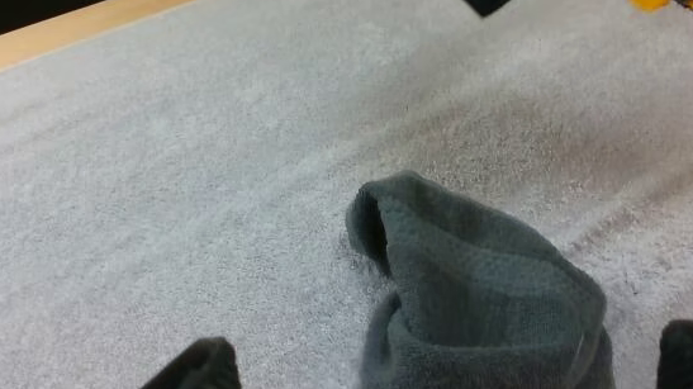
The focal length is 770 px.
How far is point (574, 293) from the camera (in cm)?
43.4
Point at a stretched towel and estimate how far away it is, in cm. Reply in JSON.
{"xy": [488, 338], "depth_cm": 41.7}
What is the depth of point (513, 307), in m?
0.425
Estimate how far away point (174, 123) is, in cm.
59.0
